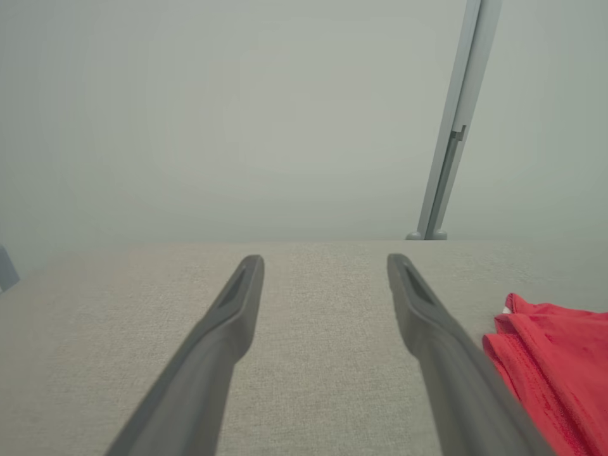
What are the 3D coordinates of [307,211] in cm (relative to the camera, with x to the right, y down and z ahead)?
(1.0, -4.1, 73.4)

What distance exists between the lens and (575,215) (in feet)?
2.58

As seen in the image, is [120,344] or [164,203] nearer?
[120,344]

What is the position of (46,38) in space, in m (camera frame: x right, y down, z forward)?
(-0.445, -0.327, 0.557)

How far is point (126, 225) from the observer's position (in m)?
0.71

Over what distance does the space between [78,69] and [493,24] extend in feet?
2.62

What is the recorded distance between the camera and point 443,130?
2.224ft

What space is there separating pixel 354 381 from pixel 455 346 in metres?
0.19

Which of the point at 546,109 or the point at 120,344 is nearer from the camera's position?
the point at 120,344

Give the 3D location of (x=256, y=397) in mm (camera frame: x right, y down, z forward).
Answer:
(-35, 124, 223)

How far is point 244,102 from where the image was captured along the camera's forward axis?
0.63 m

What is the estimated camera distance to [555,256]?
42.7cm

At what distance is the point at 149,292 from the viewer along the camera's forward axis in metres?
0.34

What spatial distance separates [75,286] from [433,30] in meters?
0.72

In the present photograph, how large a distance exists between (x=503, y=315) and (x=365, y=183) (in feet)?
1.58

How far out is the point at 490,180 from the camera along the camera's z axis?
0.74 metres

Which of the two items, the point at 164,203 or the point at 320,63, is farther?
the point at 164,203

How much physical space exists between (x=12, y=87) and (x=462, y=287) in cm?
81.8

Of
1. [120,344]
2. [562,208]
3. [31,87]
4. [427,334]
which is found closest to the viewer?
[427,334]

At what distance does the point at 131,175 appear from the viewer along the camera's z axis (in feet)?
2.19

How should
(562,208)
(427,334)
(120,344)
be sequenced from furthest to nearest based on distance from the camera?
1. (562,208)
2. (120,344)
3. (427,334)

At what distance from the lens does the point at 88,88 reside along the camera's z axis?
0.59 meters

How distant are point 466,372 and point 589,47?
0.91 metres
